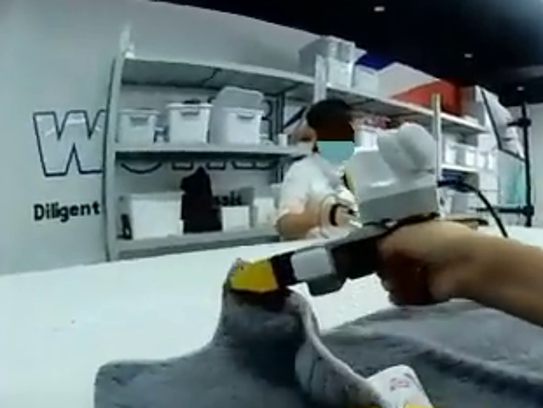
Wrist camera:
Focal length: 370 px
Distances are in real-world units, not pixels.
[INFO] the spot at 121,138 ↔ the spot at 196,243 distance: 2.9 ft
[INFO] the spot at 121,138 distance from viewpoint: 7.3 ft
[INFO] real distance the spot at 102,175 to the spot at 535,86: 18.2 ft
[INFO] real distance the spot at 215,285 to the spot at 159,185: 7.6 ft
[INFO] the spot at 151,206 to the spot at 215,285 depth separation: 5.8 ft
